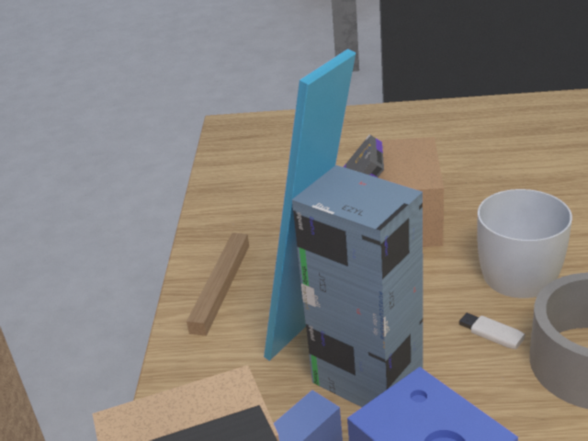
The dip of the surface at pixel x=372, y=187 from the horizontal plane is 0°.
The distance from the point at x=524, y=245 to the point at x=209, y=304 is 25 centimeters.
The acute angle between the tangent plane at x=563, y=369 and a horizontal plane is 90°.
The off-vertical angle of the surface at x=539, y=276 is 7°.
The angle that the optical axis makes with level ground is 34°.
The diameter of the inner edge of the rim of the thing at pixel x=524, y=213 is 7 centimeters.
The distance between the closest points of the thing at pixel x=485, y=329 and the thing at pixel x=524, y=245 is 4 centimeters.
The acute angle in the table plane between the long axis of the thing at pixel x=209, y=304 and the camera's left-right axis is 76°.
